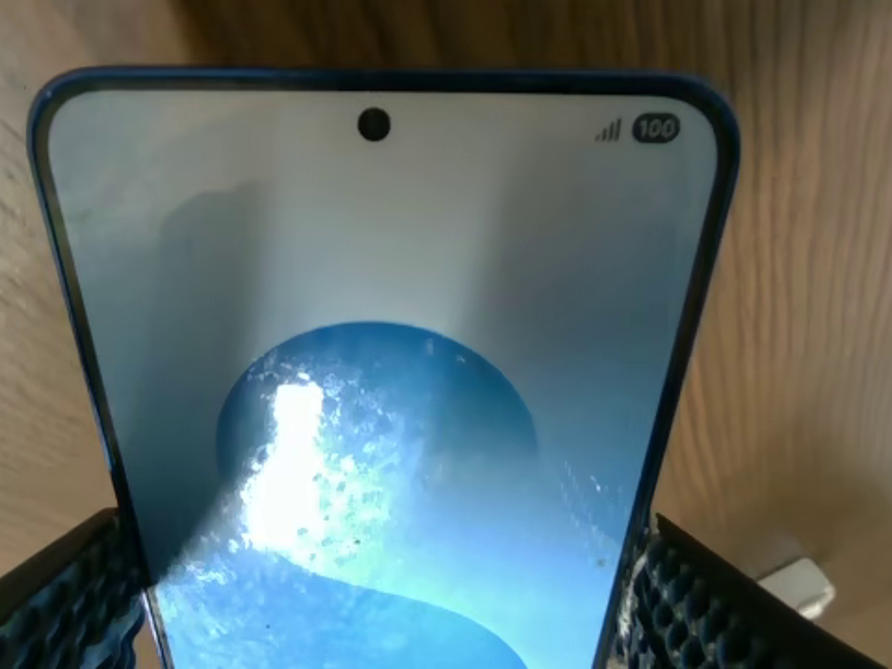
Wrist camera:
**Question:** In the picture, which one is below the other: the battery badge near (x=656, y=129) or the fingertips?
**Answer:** the fingertips

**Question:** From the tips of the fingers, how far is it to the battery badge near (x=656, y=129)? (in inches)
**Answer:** 2.8 in

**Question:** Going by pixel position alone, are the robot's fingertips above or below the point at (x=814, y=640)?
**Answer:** above

